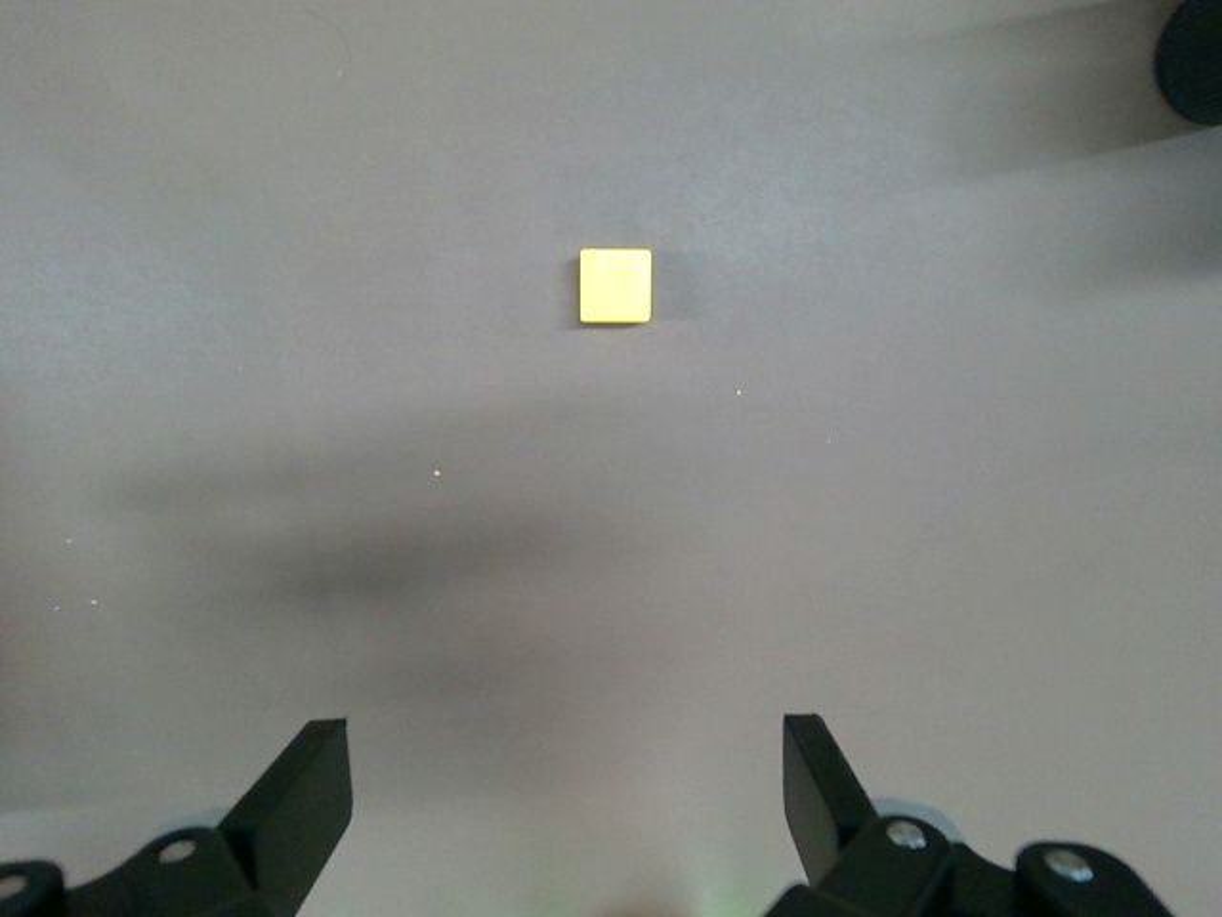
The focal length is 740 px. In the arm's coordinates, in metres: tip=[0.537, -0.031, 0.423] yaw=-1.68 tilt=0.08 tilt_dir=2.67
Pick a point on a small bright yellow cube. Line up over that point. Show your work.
Small bright yellow cube: at (617, 276)
Spot straight below the gripper: (612, 433)
Gap right in the picture ≈ 0.006 m
Gap up in the picture ≈ 0.117 m
Picture right, in the arm's axes = (cos(yaw), sin(yaw)) = (cos(-1.68), sin(-1.68)) = (-0.109, -0.994)
Picture up, in the arm's axes = (-sin(yaw), cos(yaw)) = (0.994, -0.109)
Move = gap right × picture right + gap up × picture up = 0.006 × (-0.109, -0.994) + 0.117 × (0.994, -0.109) = (0.116, -0.019) m
New position = tip + move = (0.537, -0.031) + (0.116, -0.019) = (0.653, -0.050) m
Distance to move = √(0.116² + (-0.019)²) = 0.118 m
Lined up before the move (within 0.02 m)? 0.118 ≥ 0.02, so no
